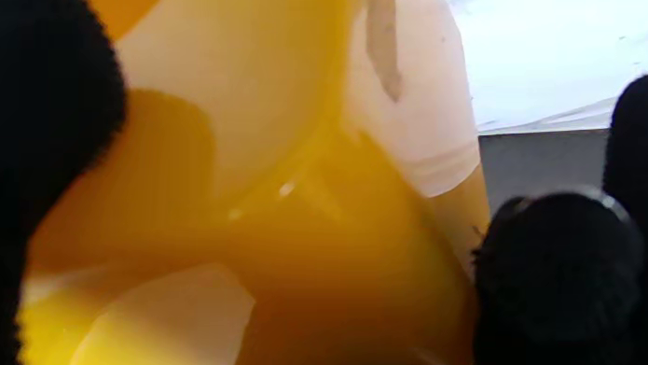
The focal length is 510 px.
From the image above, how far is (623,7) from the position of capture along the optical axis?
0.185 m

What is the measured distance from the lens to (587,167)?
1.191 feet

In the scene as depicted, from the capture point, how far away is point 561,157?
37.6cm

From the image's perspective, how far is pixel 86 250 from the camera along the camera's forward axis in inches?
2.85

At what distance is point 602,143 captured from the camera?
1.184 feet

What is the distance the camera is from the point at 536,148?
0.389m

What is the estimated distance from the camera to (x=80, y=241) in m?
0.073

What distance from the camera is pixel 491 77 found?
275 millimetres

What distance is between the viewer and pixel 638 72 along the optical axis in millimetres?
243
